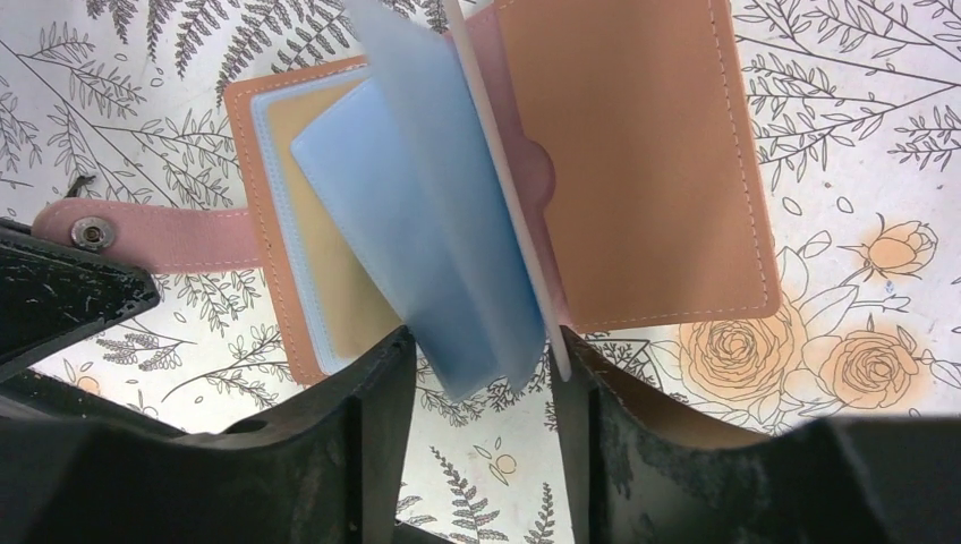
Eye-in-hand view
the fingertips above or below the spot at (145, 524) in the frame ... above
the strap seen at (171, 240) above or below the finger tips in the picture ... above
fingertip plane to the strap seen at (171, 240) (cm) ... 2.4
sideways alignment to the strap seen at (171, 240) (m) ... left by 0.097
